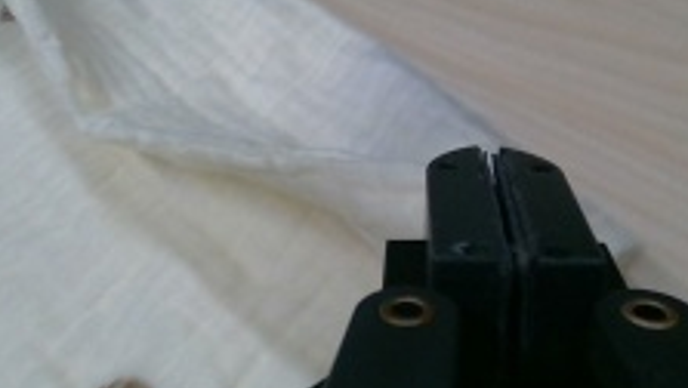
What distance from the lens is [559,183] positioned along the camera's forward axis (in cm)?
9.2

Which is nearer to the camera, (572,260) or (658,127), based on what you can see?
(572,260)

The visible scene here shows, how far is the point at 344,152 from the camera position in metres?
0.193

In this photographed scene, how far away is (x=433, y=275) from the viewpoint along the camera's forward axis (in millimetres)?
77

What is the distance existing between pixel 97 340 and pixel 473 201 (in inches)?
5.25

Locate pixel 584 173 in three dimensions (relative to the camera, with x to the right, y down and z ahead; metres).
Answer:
(0.072, -0.006, 0.193)

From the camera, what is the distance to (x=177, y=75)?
9.31 inches

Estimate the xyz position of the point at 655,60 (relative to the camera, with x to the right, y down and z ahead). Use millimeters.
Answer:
(105, -45, 214)

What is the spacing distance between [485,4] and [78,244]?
0.520 feet

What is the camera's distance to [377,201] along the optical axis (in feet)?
0.590

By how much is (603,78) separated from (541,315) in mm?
161

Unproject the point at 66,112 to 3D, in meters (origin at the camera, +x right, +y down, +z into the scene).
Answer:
(-0.093, -0.028, 0.237)

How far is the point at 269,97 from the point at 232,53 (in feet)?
0.082

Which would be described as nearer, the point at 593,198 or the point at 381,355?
the point at 381,355

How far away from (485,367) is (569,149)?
13.6 centimetres

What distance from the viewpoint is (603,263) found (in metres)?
0.073

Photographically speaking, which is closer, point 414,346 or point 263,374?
point 414,346

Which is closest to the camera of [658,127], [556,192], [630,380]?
[630,380]

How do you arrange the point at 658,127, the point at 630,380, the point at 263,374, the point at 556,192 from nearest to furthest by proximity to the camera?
the point at 630,380, the point at 556,192, the point at 263,374, the point at 658,127

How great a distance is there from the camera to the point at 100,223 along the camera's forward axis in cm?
21.0

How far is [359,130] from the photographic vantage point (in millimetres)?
208

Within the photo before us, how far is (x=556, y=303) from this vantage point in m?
0.074

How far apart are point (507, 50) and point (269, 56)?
8.2cm
